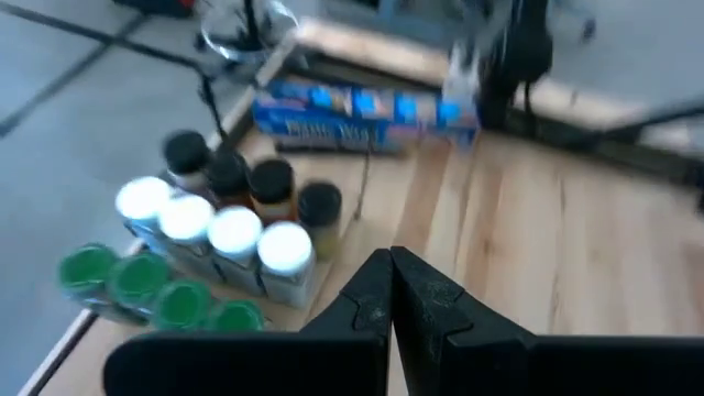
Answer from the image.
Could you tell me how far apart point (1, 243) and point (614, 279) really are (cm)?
~177.8cm
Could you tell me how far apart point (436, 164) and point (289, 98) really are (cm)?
~24.4cm
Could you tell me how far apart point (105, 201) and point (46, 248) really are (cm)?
~23.7cm
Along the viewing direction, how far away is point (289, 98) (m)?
~0.532m
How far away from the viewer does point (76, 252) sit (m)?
~0.282m
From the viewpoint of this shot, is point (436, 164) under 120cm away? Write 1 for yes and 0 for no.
1
